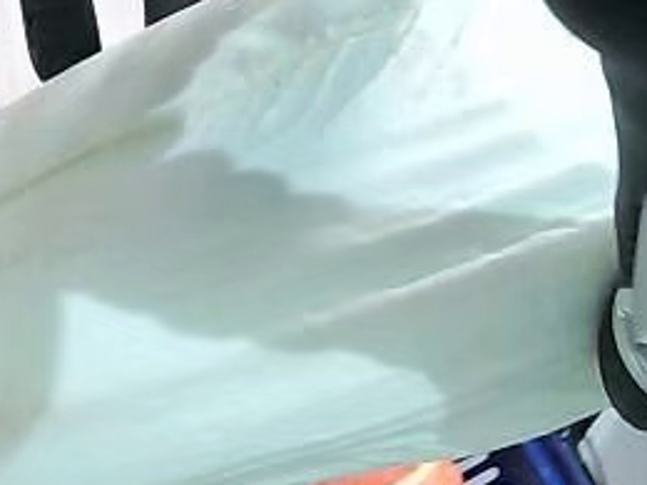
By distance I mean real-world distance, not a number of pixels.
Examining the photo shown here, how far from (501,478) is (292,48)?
2.213ft

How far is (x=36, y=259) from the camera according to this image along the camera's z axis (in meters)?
0.109

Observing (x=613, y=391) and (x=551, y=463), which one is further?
(x=551, y=463)

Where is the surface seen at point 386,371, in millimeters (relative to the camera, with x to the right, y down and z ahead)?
(8, 18, 113)

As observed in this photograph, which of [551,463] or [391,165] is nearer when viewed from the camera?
[391,165]

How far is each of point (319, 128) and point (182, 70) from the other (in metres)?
0.022

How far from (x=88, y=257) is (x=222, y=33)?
37 mm

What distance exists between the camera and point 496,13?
11.0cm

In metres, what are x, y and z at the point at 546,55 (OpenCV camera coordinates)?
(0.030, -0.026, 0.109)

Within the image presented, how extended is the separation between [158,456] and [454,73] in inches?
2.74

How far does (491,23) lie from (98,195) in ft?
0.199

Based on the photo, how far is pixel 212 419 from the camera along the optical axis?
4.43 inches

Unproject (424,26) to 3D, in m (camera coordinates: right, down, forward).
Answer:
(0.014, -0.030, 0.108)

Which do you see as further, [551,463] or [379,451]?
[551,463]

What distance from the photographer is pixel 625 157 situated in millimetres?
80

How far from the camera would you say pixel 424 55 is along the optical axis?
0.108 metres

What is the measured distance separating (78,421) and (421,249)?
54 millimetres

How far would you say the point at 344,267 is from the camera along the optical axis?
0.107 meters

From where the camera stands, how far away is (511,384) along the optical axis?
118mm

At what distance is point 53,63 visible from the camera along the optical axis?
0.524ft

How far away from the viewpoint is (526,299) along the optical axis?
112mm
